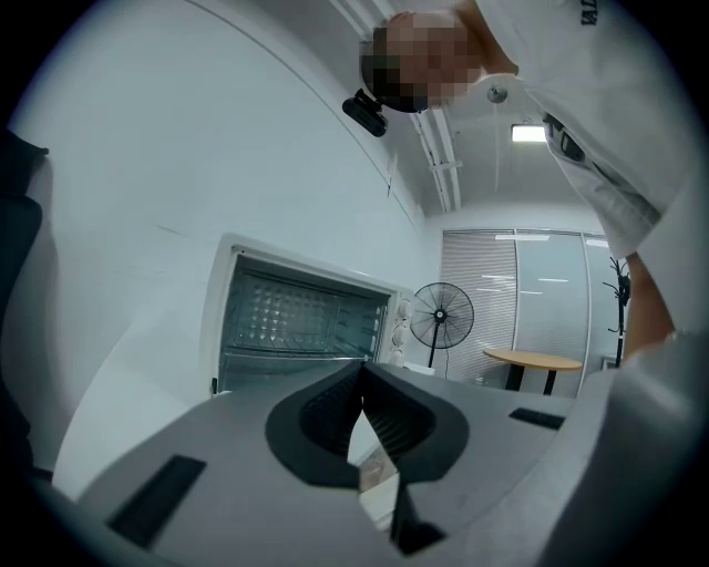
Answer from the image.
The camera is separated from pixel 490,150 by 71 inches.
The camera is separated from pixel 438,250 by 91 inches.
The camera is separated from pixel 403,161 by 72 inches.
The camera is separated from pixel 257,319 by 16 inches.
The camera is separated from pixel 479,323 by 72 inches.
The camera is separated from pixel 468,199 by 88 inches.
